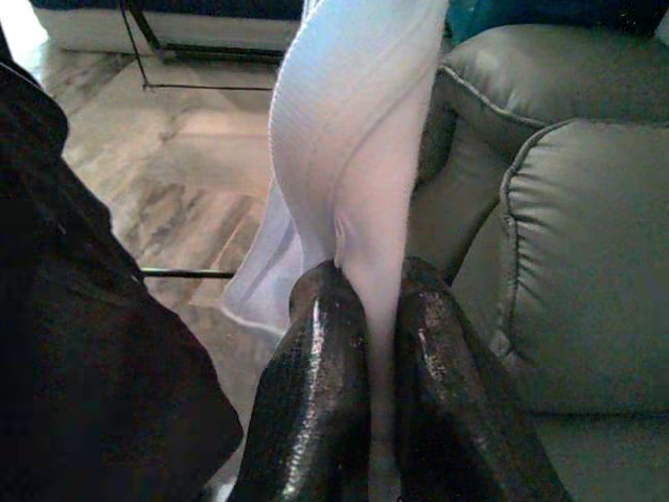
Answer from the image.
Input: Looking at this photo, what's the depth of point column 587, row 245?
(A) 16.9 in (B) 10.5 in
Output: B
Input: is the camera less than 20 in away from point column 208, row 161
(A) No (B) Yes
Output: A
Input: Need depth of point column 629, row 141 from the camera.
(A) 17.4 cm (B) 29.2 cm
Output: B
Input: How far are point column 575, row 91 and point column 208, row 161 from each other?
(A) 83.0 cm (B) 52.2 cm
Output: A
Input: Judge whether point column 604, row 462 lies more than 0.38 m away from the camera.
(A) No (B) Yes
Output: A
